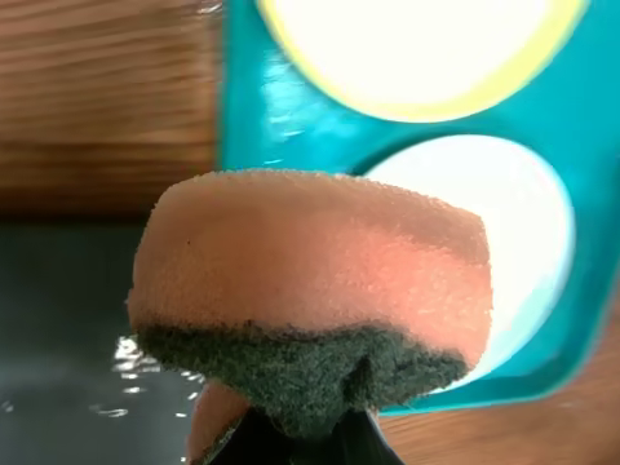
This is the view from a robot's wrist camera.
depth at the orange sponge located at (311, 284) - 0.061 m
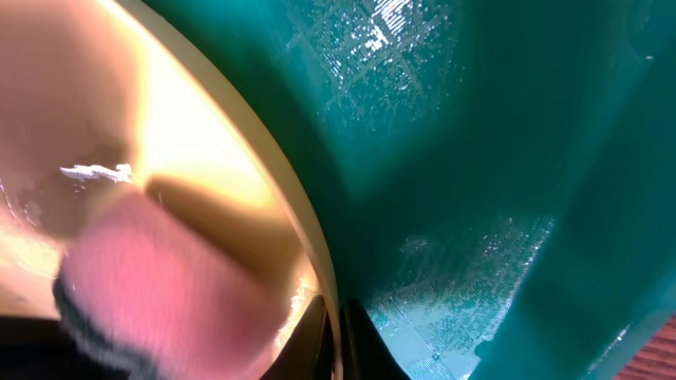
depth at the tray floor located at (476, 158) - 0.069 m
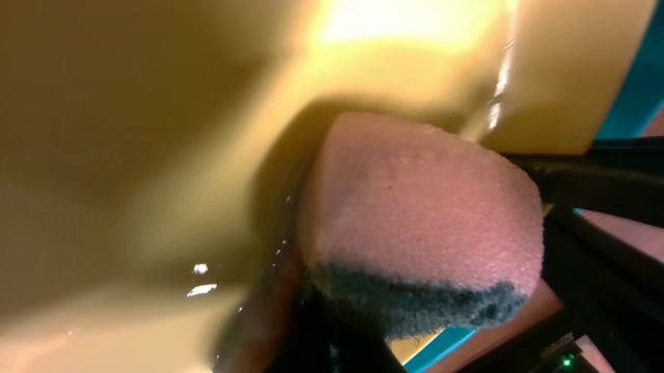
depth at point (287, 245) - 0.101 m
